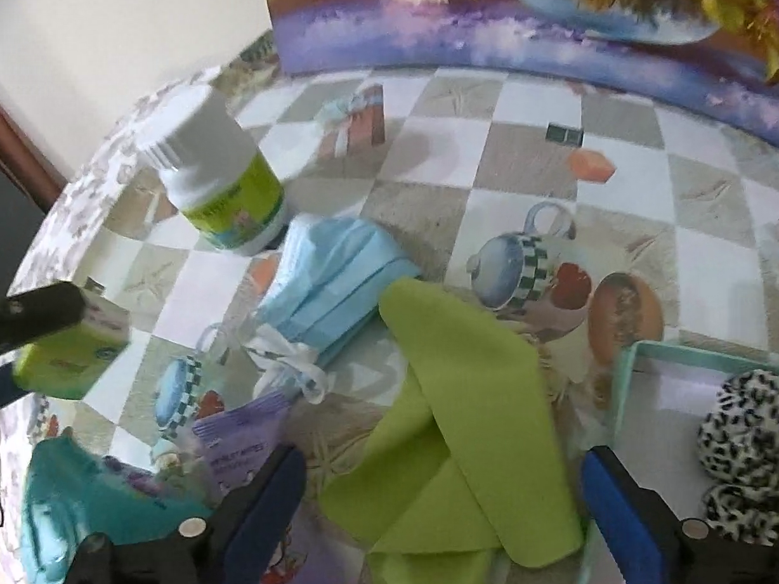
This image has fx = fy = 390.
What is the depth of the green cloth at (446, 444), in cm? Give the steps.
Real span: about 8.4 cm
Edges: (354, 468), (550, 418)
Apparent span = sqrt((550 - 354)^2 + (468 - 418)^2) = 202 px
Depth = focal length * real span / apparent span = 390 * 8.4 / 202 = 16.2 cm
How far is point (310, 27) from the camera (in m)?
0.27
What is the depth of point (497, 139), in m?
0.23
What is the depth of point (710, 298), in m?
0.17
